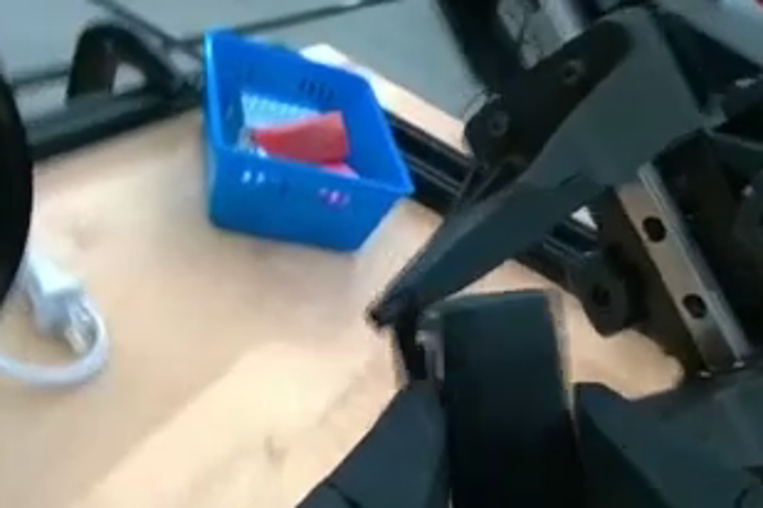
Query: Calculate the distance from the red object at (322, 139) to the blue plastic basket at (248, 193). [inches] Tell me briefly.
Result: Estimated: 2 inches.
